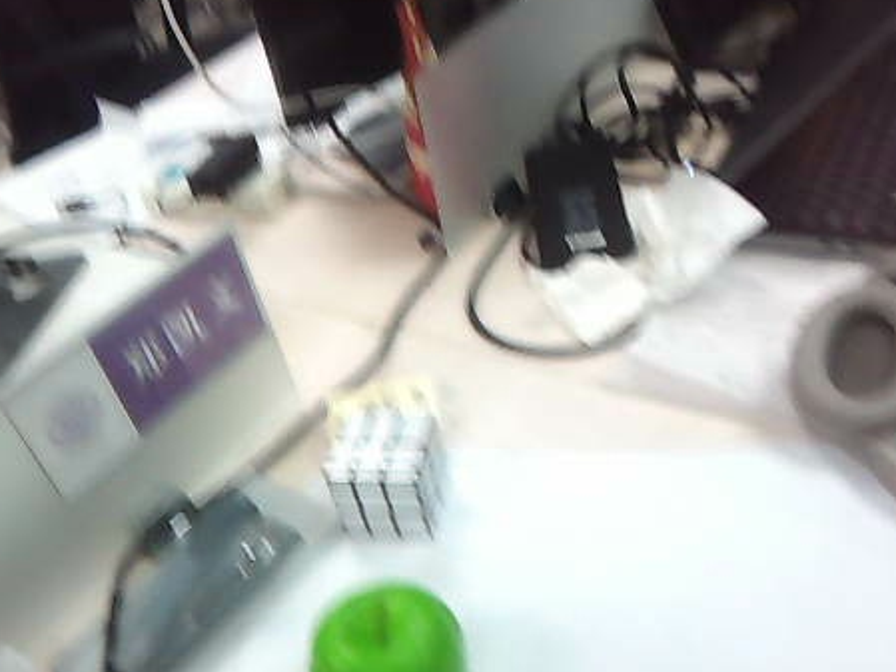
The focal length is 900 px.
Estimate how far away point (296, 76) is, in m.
0.855
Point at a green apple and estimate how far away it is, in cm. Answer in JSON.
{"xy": [388, 665], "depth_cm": 42.3}
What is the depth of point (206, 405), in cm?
60.4
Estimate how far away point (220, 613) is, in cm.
53.8
